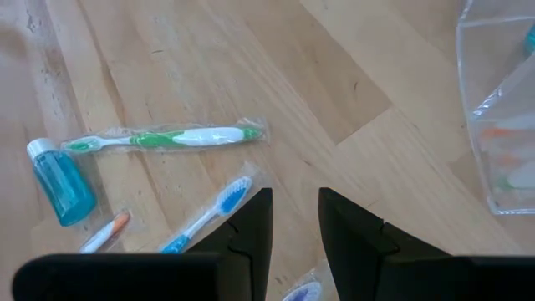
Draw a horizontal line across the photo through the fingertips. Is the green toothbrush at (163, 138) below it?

no

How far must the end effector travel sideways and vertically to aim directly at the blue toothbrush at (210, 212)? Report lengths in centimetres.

5.5 cm left / 5.8 cm down

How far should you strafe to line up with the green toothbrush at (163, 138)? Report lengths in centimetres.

10.0 cm left

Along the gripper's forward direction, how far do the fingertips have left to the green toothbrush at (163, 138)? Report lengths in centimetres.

12.1 cm

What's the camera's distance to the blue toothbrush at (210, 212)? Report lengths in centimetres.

20.3 cm

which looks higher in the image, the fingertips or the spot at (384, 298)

the fingertips

